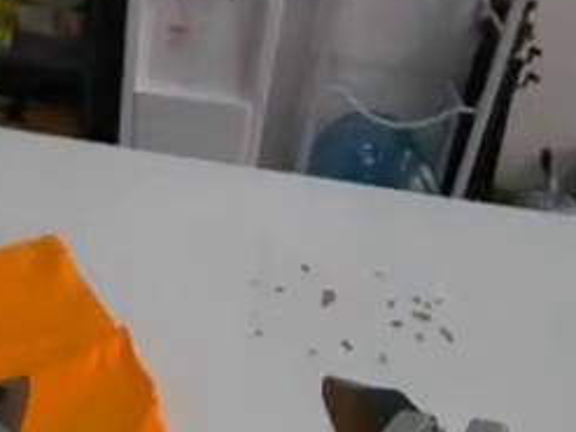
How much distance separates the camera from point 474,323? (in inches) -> 18.9 inches.
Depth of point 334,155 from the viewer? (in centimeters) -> 175.4 centimeters.
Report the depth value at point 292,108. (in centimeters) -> 187.6 centimeters.
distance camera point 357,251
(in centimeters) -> 52.7 centimeters.
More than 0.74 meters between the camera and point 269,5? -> Yes.
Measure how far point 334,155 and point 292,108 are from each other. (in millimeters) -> 196 millimeters.
